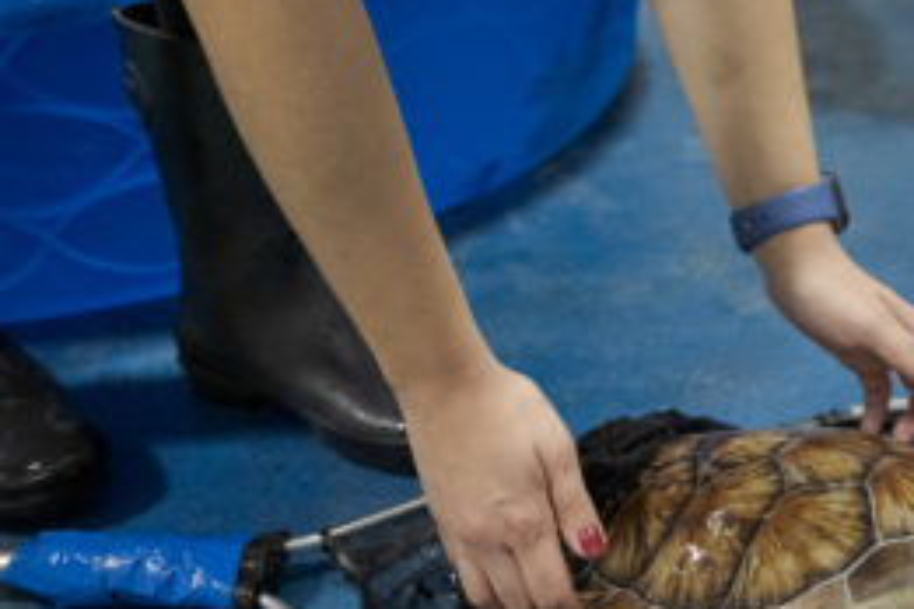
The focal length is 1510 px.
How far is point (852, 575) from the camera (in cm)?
86.1
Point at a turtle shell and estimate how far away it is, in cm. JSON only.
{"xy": [775, 537], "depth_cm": 88.4}
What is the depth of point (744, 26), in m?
0.88
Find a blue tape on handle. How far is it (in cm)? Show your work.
Location: (127, 568)
Edge pixels: (5, 568), (239, 572)
Span in pixels = sqrt((239 - 5)^2 + (572 - 568)^2) = 234 px
Real span ≈ 14.8 cm
Depth = focal length * real span / span in pixels = 1510 * 14.8 / 234 = 95.5 cm
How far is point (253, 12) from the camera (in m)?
0.66
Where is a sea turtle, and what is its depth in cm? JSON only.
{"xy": [856, 589], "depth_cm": 85.8}
